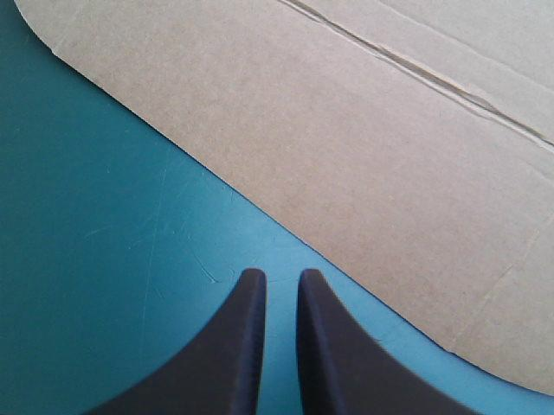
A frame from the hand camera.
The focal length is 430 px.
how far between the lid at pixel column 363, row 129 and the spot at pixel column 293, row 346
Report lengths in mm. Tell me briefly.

About 115 mm apart.

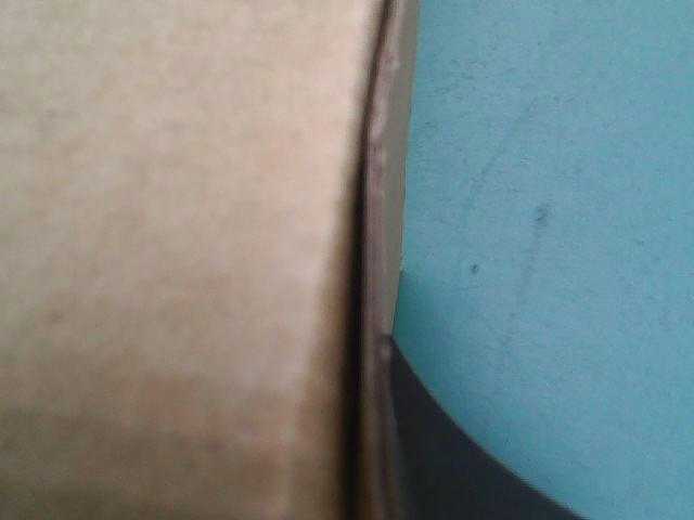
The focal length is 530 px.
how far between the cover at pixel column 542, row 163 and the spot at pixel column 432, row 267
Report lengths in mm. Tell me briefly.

About 68 mm apart.

